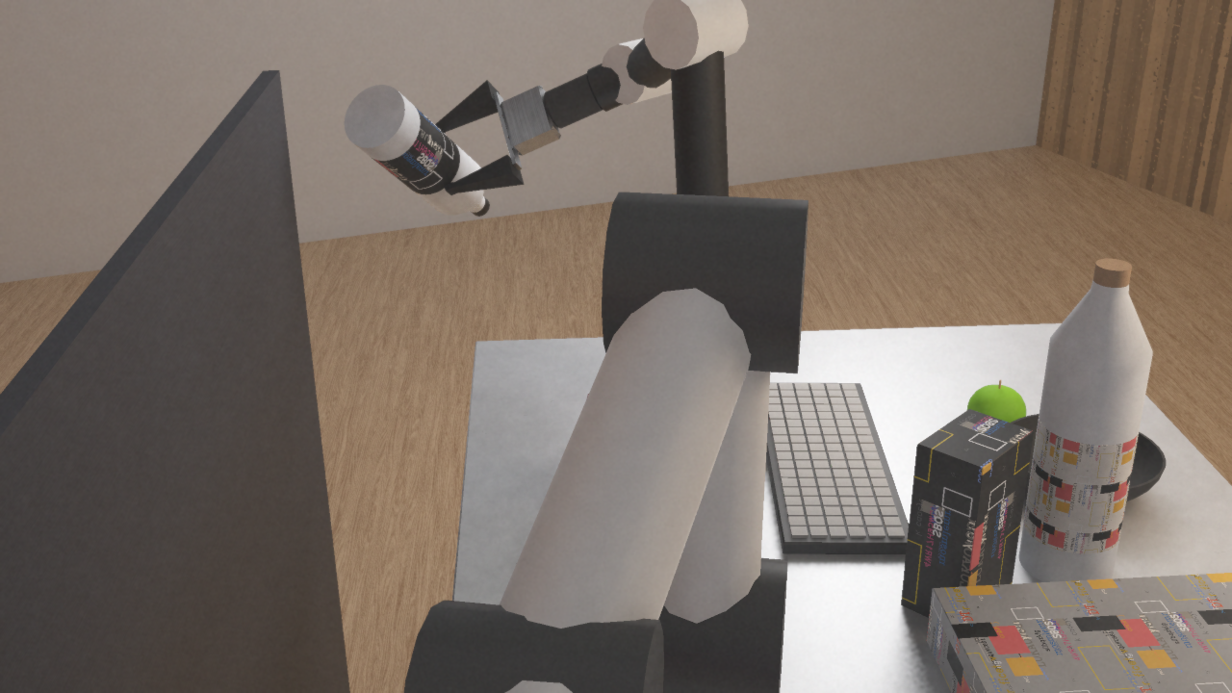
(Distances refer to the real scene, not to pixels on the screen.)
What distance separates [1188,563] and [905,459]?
31.2 cm

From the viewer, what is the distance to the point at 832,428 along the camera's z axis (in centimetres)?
150.2

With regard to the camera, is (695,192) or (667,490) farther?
(695,192)

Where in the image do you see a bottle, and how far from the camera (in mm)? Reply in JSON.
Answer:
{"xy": [412, 149], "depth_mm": 1702}

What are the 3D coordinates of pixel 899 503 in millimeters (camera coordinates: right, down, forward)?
(292, 162, 1359)

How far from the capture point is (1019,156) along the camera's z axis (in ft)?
15.768

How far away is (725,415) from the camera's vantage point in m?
0.766

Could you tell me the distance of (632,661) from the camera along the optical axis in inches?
25.52

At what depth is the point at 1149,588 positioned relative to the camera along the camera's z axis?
1147 millimetres

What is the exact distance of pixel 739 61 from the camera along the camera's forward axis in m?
4.341

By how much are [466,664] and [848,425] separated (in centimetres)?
92.2

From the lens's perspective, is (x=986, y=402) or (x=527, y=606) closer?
(x=527, y=606)

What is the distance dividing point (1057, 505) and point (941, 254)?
2767 millimetres

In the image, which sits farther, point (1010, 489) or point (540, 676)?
point (1010, 489)

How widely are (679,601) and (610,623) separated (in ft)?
0.638

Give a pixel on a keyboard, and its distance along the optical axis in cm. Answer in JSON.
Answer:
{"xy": [831, 473], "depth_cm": 141.7}

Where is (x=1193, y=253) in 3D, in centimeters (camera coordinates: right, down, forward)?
(170.2, -27.4, 389.0)

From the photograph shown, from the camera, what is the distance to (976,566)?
1162 millimetres

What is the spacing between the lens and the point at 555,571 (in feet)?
2.264
